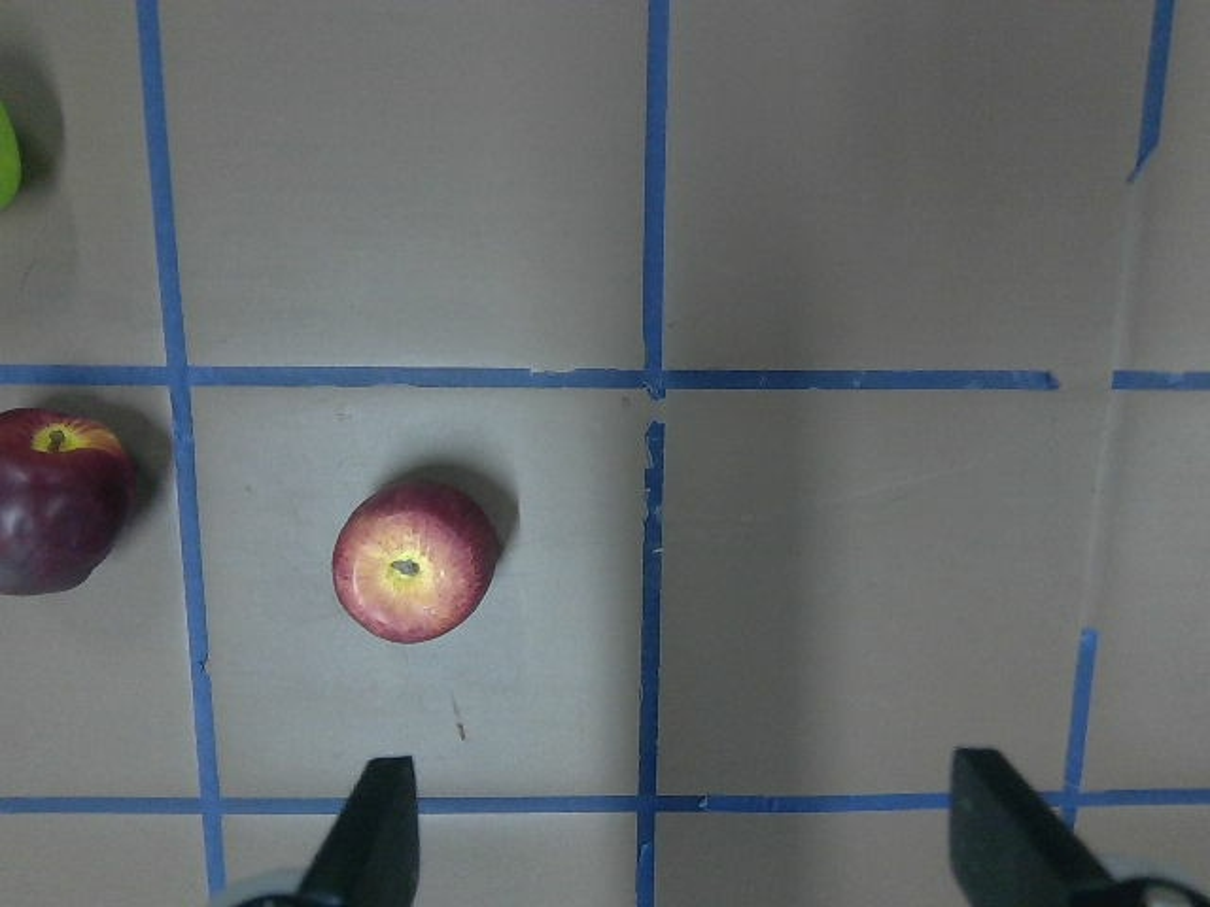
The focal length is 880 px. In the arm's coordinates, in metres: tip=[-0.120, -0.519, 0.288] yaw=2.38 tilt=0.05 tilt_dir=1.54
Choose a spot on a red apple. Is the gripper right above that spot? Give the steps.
Red apple: pixel (65, 467)
Going straight down, the gripper lands at: (618, 481)
Gap right in the image ≈ -0.255 m
Gap up in the image ≈ 0.022 m
Image right, in the arm's axes = (cos(yaw), sin(yaw)) = (cos(2.38), sin(2.38)) = (-0.724, 0.690)
Image up, in the arm's axes = (-sin(yaw), cos(yaw)) = (-0.690, -0.724)
Move = gap right × image right + gap up × image up = -0.255 × (-0.724, 0.690) + 0.022 × (-0.690, -0.724) = (0.169, -0.192) m
Target = tip + move = (-0.120, -0.519) + (0.169, -0.192) = (0.049, -0.711) m
Length of the move = √(0.169² + (-0.192)²) = 0.256 m
Lined up (within 0.02 m)? 0.256 ≥ 0.02, so no
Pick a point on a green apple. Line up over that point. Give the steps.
Green apple: pixel (10, 159)
Going straight down, the gripper lands at: (618, 481)
Gap right in the image ≈ -0.271 m
Gap up in the image ≈ 0.161 m
Image right, in the arm's axes = (cos(yaw), sin(yaw)) = (cos(2.38), sin(2.38)) = (-0.724, 0.690)
Image up, in the arm's axes = (-sin(yaw), cos(yaw)) = (-0.690, -0.724)
Move = gap right × image right + gap up × image up = -0.271 × (-0.724, 0.690) + 0.161 × (-0.690, -0.724) = (0.085, -0.304) m
Target = tip + move = (-0.120, -0.519) + (0.085, -0.304) = (-0.035, -0.823) m
Length of the move = √(0.085² + (-0.304)²) = 0.316 m
Lined up to begin with (within 0.02 m)? 0.316 ≥ 0.02, so no
